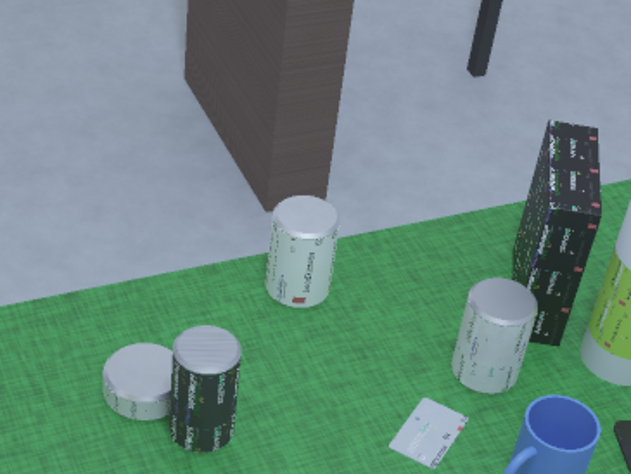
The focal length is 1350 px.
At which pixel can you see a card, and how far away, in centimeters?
(429, 433), 139.9 centimeters

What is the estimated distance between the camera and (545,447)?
128.4 cm

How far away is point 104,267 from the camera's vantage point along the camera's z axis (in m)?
2.538

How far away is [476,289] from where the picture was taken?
1415 millimetres

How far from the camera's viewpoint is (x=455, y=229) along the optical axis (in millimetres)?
1665

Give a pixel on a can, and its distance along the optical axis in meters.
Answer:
(493, 334), 1.393 meters

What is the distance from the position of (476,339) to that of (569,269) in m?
0.134

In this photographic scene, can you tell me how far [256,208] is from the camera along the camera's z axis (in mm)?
2720

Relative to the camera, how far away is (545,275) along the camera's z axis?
1.459 meters

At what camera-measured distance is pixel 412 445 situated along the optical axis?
1.384 m

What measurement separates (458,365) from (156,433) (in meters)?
0.335

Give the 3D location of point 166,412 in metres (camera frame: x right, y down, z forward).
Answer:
(-0.152, 0.179, 1.372)

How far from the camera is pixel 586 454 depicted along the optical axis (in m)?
1.292

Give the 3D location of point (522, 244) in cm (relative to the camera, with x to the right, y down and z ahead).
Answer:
(24.0, 0.9, 155.7)

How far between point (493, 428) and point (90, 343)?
44.1 cm

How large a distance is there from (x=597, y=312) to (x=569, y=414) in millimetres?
164
